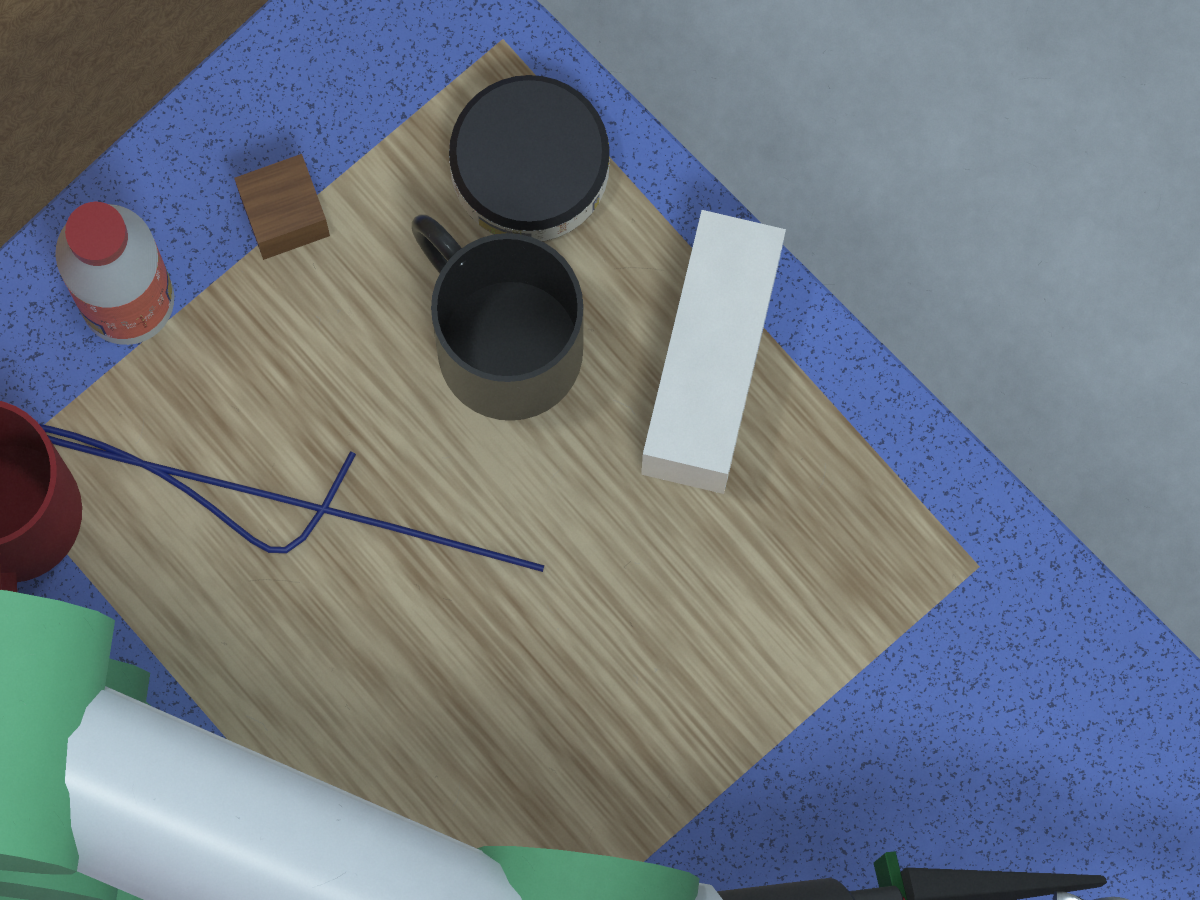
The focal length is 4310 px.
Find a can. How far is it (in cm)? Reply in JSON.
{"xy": [529, 157], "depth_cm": 228.0}
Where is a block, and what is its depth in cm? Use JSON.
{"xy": [712, 351], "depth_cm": 223.6}
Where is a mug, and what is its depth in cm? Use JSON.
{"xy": [503, 320], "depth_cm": 229.5}
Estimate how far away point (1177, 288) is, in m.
2.959
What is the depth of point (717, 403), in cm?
223.1
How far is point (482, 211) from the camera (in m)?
2.277
